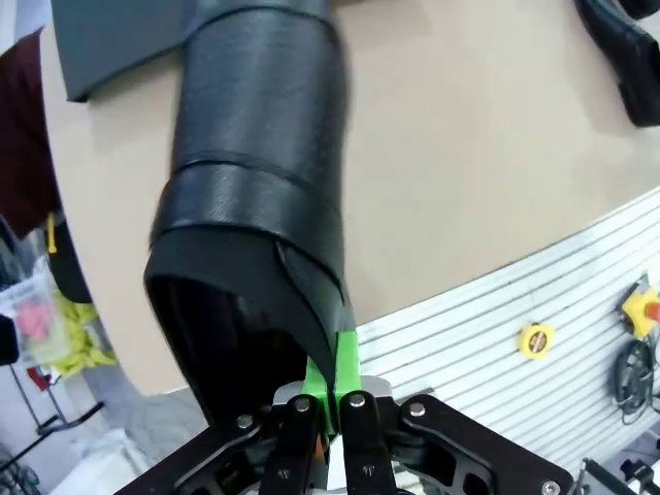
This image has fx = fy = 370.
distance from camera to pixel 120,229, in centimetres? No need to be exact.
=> approximately 41 cm
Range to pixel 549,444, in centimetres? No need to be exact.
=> approximately 61 cm
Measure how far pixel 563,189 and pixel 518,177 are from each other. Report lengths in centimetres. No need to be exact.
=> approximately 7 cm
